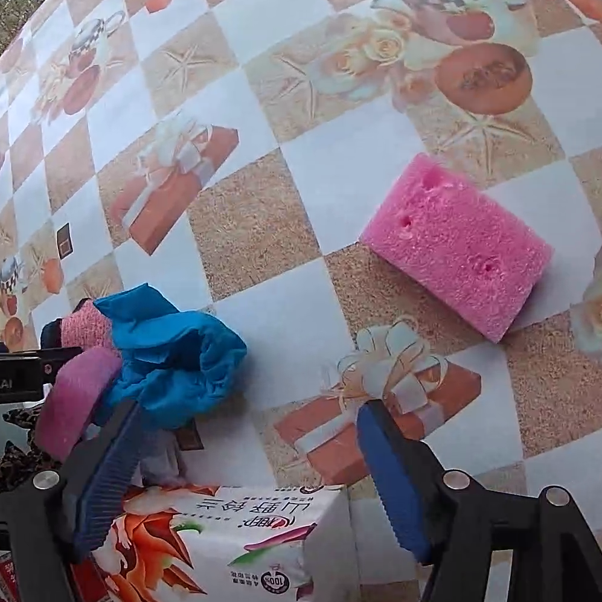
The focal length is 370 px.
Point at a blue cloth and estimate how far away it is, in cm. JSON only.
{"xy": [182, 359], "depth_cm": 17.0}
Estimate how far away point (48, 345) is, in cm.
20.6
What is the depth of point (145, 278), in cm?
22.9
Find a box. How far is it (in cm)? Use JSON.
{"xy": [246, 572], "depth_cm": 13.1}
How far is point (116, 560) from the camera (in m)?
0.171
